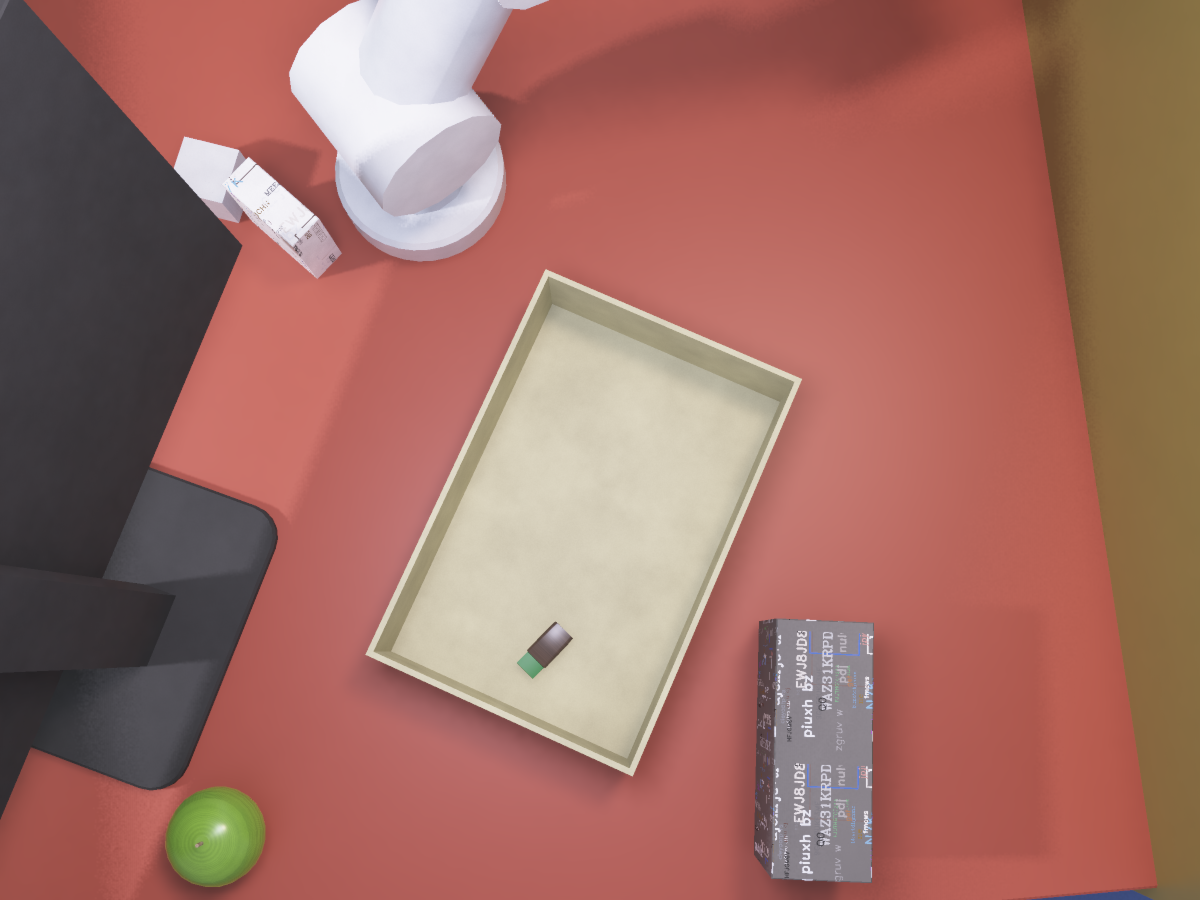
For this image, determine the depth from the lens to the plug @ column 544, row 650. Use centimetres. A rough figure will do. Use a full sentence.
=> The plug @ column 544, row 650 lies at roughly 90 cm from the camera.
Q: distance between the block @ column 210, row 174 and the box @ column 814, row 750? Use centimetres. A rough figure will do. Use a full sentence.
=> The real-world distance between the block @ column 210, row 174 and the box @ column 814, row 750 is approximately 61 cm.
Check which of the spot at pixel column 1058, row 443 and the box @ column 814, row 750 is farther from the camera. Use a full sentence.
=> Comparing the box @ column 814, row 750 and the spot at pixel column 1058, row 443, the more distant object is the spot at pixel column 1058, row 443.
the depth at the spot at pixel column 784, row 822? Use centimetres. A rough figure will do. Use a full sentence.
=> The image puts the spot at pixel column 784, row 822 at a depth of 80 cm.
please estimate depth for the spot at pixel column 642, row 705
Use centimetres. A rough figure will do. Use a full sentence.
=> The range from the camera to the spot at pixel column 642, row 705 is 90 cm.
